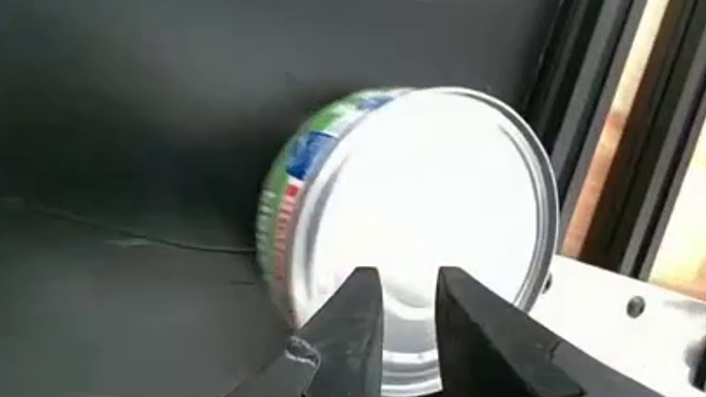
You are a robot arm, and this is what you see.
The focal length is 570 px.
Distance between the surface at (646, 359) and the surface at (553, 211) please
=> Roughly 10.1 cm
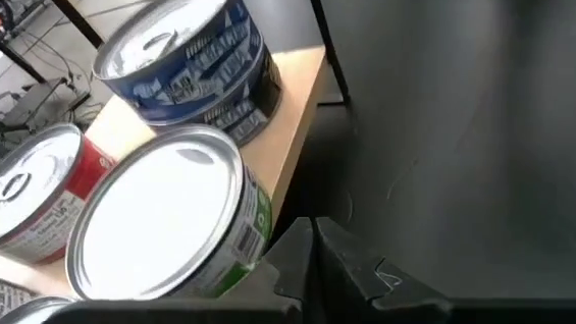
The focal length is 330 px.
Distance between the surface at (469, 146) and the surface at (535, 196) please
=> Roughly 4.1 cm
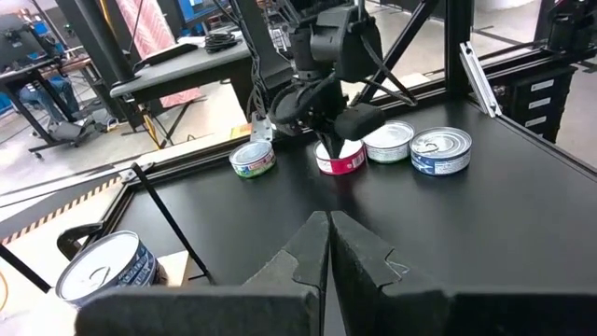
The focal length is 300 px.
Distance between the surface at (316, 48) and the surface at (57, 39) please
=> Roughly 492.4 cm
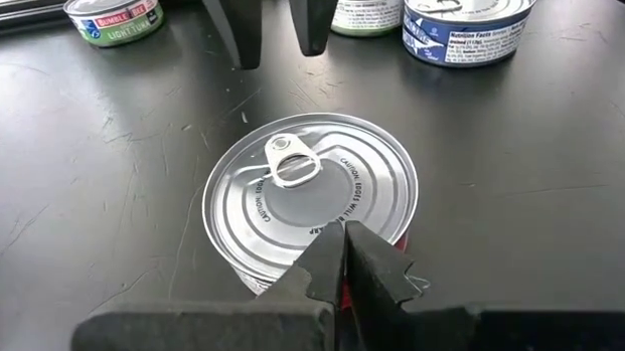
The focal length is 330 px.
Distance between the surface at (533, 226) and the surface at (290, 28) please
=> Roughly 24.9 cm
